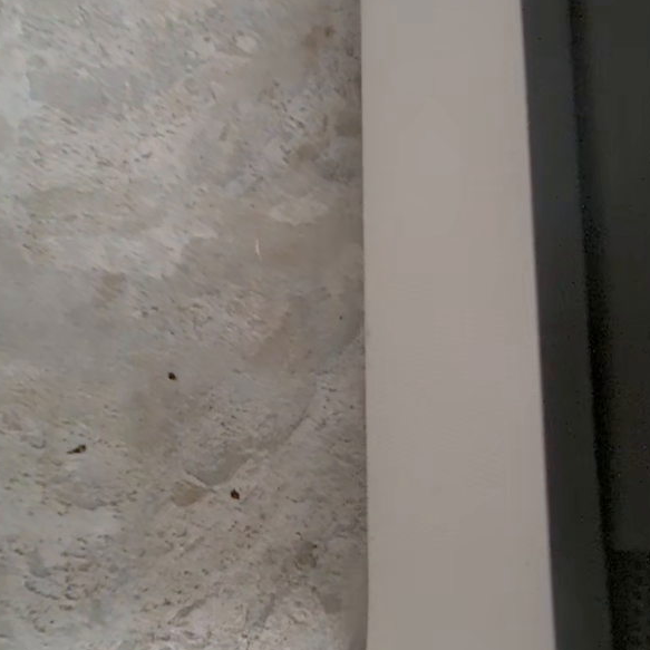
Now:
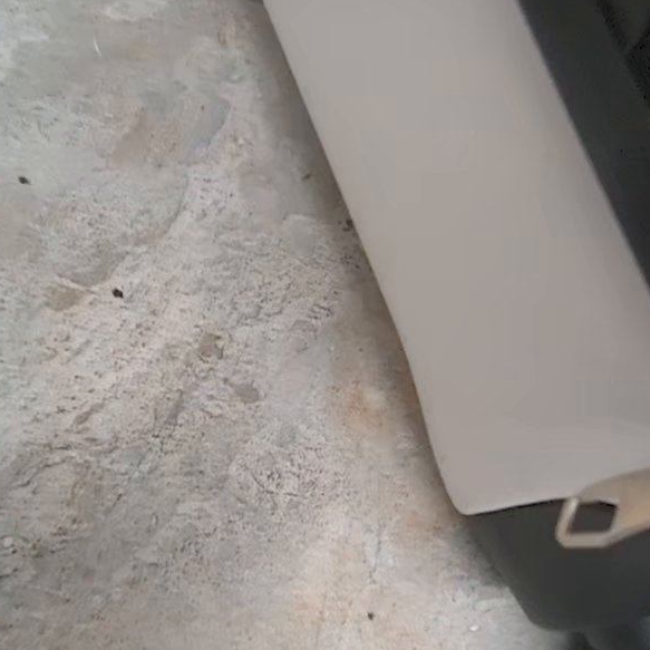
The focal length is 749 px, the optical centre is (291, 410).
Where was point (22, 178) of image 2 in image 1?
[171, 374]
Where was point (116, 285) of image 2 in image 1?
[234, 487]
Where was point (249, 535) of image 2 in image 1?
out of view
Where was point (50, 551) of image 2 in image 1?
out of view
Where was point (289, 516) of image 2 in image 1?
out of view
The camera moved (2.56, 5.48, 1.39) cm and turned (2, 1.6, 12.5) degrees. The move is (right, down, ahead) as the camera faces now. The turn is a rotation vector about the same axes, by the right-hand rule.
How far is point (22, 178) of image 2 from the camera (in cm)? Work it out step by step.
In image 1: (171, 374)
Lens distortion: small, but non-square pixels can throw off triangulation
Estimated depth ≈ 17.2 cm
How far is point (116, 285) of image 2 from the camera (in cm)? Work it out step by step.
In image 1: (234, 487)
Lens distortion: small, but non-square pixels can throw off triangulation
Estimated depth ≈ 17.4 cm
